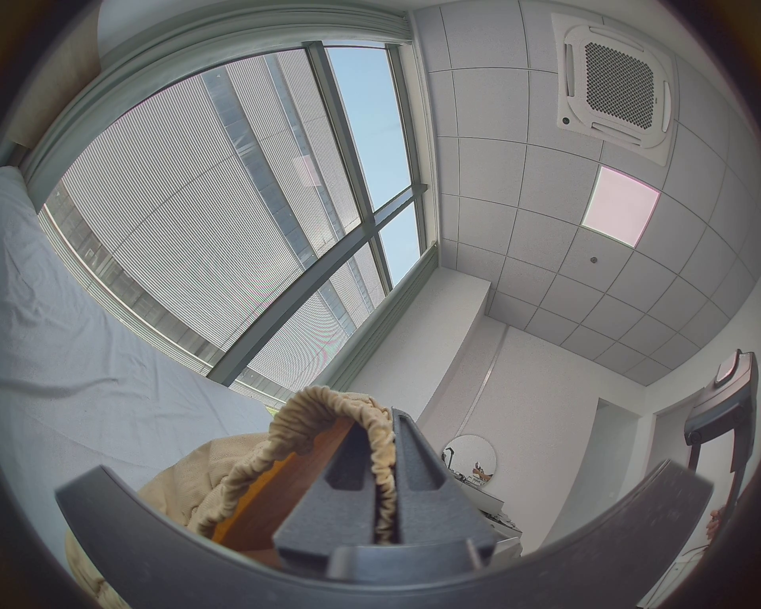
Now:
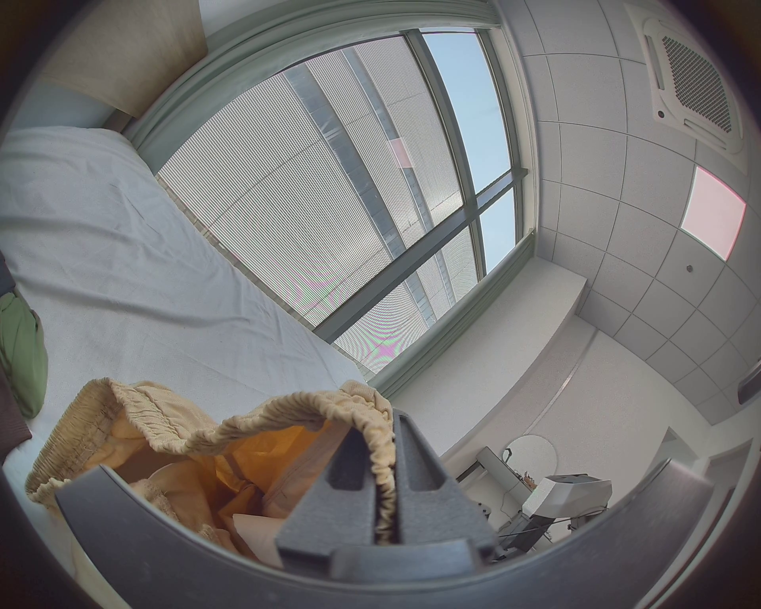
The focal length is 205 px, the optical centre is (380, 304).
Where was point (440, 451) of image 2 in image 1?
hidden
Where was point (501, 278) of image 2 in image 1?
[409, 290]
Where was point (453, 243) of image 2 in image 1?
[352, 262]
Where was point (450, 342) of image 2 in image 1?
[363, 361]
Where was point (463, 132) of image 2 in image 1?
[360, 149]
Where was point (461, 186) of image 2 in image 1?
[358, 205]
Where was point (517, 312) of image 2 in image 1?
[426, 322]
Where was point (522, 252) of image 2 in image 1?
[427, 263]
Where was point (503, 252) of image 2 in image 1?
[407, 265]
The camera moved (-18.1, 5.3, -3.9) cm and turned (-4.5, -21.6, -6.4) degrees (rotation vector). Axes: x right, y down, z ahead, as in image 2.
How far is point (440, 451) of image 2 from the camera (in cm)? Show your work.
Same point in image 1: hidden, so can't triangulate
Depth ≈ 156.8 cm
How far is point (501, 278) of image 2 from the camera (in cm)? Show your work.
Same point in image 1: (409, 290)
Lens distortion: too large to triangulate
Depth ≈ 213.6 cm
